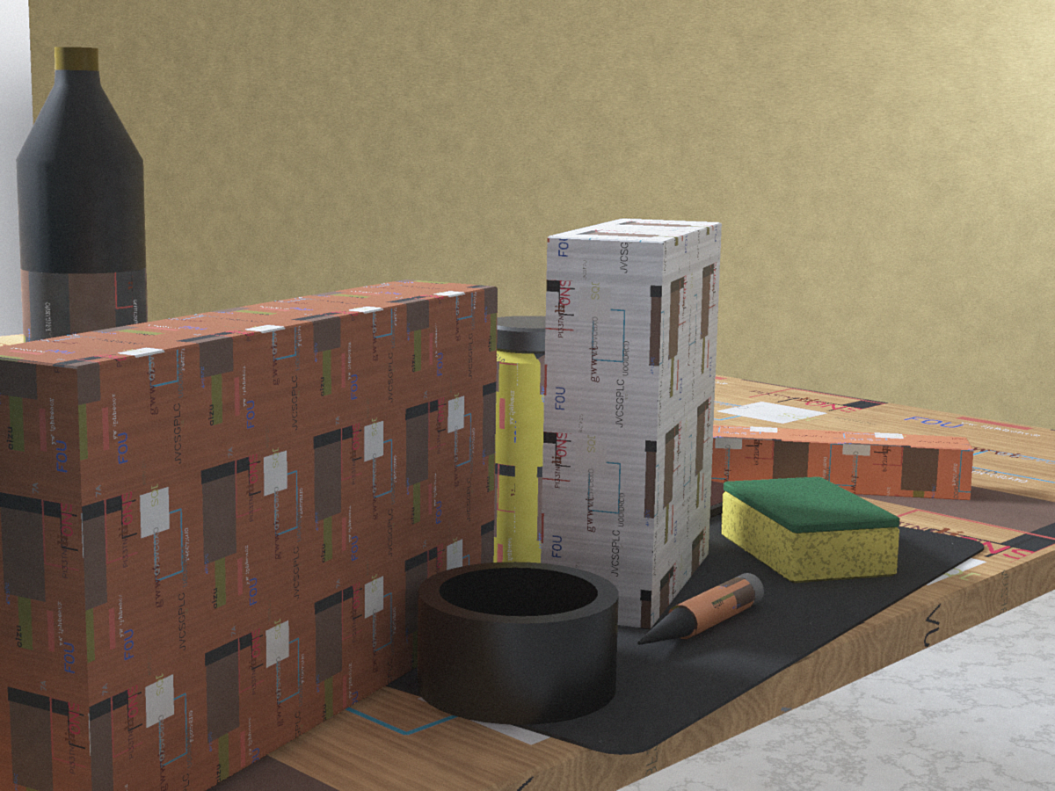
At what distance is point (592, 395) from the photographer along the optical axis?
2.689 feet

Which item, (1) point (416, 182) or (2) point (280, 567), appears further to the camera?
(1) point (416, 182)

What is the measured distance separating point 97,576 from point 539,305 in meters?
4.431

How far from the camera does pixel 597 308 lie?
81.1 centimetres

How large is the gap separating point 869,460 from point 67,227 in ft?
1.963

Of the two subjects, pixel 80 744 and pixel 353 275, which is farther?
pixel 353 275

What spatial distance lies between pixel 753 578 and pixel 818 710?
1.849m

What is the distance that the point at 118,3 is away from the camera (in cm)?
581.8

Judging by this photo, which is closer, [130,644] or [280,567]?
[130,644]

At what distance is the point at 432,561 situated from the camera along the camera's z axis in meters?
0.771

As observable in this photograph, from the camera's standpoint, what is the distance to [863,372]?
4396 mm

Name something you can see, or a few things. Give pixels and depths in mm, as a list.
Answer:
- box (630, 405): 814 mm

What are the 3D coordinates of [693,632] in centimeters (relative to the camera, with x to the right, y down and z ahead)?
(8.7, 12.5, 81.4)

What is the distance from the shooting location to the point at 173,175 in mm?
5787

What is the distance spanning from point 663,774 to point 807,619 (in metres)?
1.578

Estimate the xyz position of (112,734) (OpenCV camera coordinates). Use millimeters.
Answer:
(-154, 125, 573)

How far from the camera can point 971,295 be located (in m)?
4.194

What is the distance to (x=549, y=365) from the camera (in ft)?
2.705
